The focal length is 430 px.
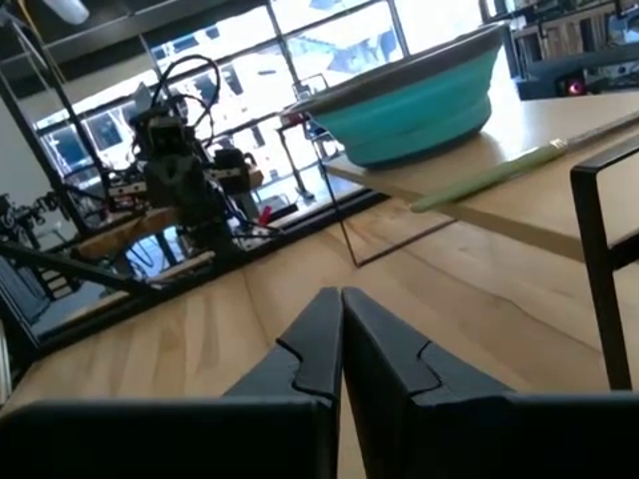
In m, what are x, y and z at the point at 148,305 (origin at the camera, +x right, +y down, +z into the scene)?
(-0.293, 0.113, 0.733)

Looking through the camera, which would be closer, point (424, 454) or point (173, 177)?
point (424, 454)

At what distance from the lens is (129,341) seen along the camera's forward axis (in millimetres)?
637

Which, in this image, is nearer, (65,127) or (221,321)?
(221,321)

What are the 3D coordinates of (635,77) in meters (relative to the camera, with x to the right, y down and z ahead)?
(2.350, -1.203, 3.259)

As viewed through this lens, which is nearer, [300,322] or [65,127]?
[300,322]

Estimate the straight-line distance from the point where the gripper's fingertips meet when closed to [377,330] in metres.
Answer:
0.030

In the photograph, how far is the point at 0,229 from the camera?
5.469ft

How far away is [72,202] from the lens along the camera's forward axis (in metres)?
1.883

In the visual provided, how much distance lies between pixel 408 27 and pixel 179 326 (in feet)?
15.414

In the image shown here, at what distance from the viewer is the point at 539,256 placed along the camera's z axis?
0.454m

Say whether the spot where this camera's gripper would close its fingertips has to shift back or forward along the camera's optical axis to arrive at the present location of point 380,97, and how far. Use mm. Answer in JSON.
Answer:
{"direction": "forward", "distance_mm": 207}

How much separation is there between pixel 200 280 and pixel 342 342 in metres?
0.697

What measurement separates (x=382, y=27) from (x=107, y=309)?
15.059 ft

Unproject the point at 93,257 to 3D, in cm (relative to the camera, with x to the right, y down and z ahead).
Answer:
(-89.7, 7.1, 169.0)

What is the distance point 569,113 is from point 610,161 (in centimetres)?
22.3

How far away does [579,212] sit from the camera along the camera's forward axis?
0.171 metres

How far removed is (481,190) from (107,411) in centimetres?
26.1

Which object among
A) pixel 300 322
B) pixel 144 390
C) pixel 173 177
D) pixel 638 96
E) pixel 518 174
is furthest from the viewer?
pixel 173 177

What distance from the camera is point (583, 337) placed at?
331 mm

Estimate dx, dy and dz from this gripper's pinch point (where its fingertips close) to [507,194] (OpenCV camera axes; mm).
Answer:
(99, -43, 137)

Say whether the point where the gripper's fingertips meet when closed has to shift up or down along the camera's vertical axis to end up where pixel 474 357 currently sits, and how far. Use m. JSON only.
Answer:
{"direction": "down", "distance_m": 0.077}

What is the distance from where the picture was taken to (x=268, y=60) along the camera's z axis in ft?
14.856

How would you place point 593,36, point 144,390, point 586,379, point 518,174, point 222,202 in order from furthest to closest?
point 593,36, point 222,202, point 144,390, point 586,379, point 518,174

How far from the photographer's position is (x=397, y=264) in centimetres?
55.6

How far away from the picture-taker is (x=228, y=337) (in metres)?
0.536

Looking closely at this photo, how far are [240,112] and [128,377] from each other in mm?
4425
